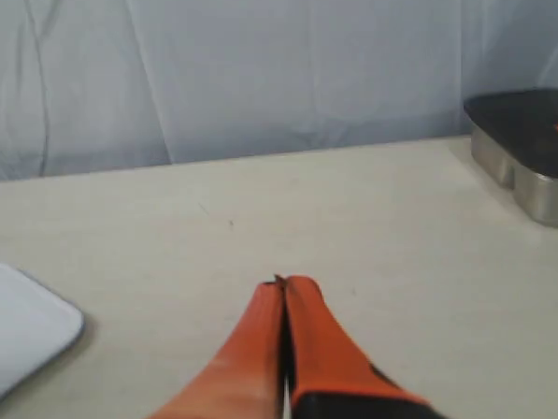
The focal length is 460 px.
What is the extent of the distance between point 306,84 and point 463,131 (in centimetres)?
26.4

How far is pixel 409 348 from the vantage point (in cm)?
35.9

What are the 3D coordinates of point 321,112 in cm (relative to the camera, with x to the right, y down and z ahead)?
(6.6, -15.1, 71.3)

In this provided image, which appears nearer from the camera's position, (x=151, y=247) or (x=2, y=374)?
(x=2, y=374)

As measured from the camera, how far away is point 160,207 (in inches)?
23.24

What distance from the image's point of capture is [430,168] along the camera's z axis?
60.4 cm

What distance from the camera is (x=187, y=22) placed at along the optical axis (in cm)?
63.8

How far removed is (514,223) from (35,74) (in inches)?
26.38

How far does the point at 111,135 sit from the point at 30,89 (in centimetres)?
13.0

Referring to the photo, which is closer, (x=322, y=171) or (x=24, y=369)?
(x=24, y=369)

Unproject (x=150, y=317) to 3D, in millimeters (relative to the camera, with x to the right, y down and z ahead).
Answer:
(-114, 96, 419)

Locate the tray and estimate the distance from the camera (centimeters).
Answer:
(22, 327), 42.1 centimeters

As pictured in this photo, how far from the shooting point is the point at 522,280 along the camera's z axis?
408 millimetres

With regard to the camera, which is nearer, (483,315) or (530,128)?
(483,315)

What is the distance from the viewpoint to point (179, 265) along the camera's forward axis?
481 mm

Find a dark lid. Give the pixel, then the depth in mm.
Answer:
(532, 150), 483 mm

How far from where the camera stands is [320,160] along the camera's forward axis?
66.2 cm

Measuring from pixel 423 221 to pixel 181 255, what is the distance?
0.865ft

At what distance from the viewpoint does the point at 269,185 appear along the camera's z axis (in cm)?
61.0
